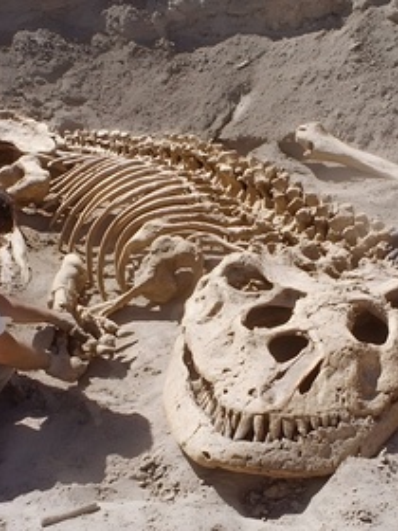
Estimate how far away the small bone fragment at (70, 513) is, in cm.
455.5
